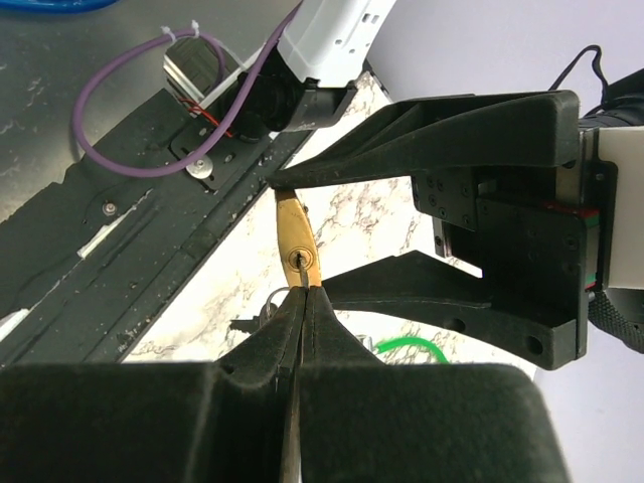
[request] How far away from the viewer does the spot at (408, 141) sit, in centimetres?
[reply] 15.1 centimetres
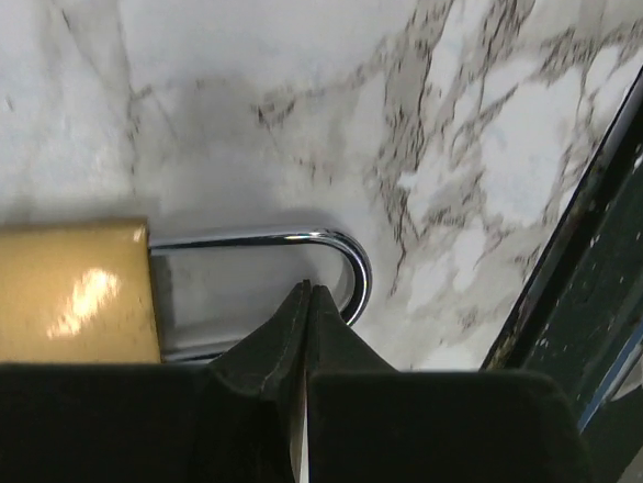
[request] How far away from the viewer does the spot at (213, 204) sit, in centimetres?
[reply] 13.2 centimetres
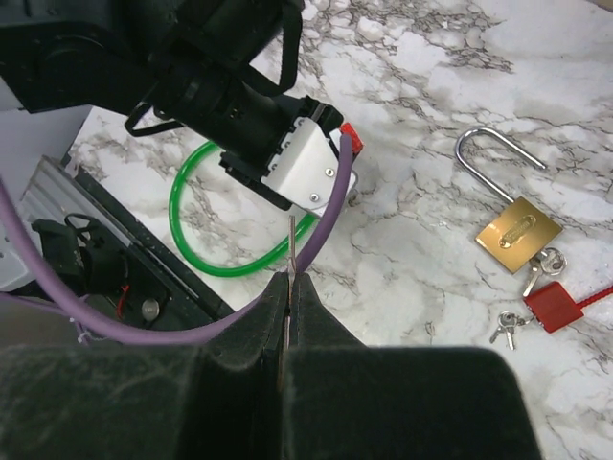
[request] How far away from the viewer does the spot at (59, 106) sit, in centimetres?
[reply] 21.0 centimetres
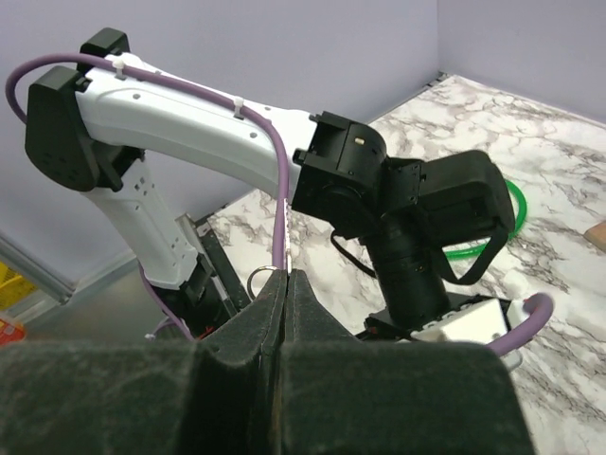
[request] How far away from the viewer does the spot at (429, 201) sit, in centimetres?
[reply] 28.2 centimetres
